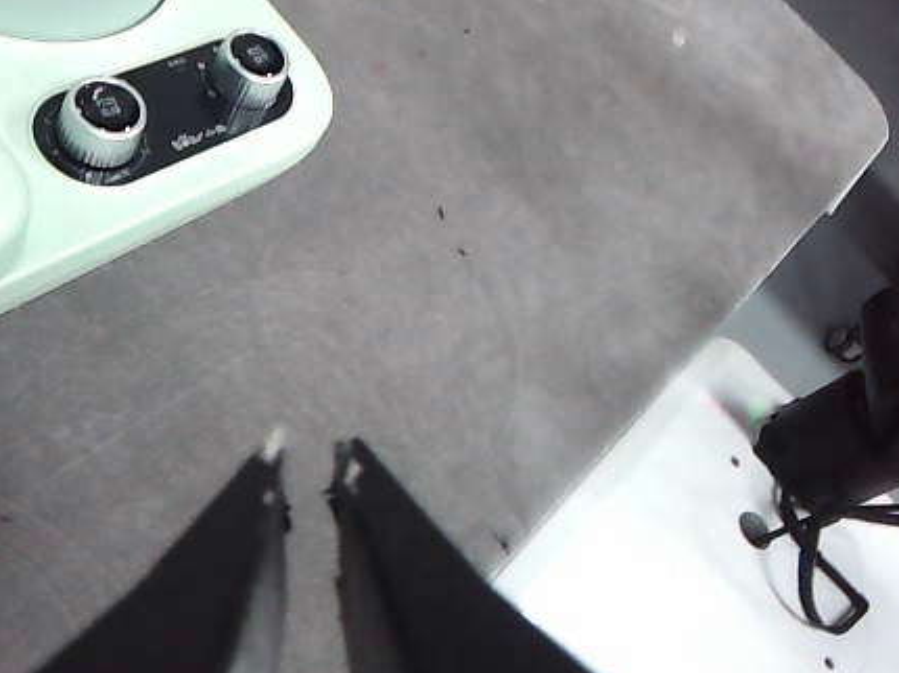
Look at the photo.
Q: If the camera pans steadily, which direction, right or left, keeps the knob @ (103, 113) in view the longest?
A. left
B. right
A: A
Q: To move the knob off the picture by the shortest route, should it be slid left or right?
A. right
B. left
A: B
